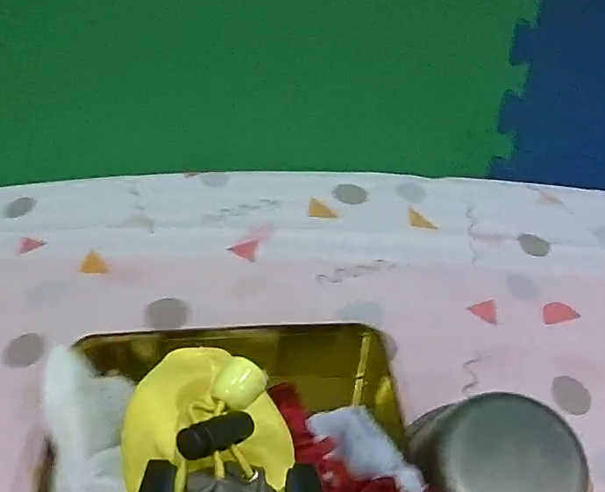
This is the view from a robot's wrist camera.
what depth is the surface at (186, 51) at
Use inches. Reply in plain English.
Roughly 17.9 in.
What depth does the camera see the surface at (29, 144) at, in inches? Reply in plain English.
Roughly 19.3 in.
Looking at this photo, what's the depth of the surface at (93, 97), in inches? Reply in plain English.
The depth is 18.6 in.
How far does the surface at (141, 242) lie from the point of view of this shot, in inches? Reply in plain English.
Roughly 16.9 in.
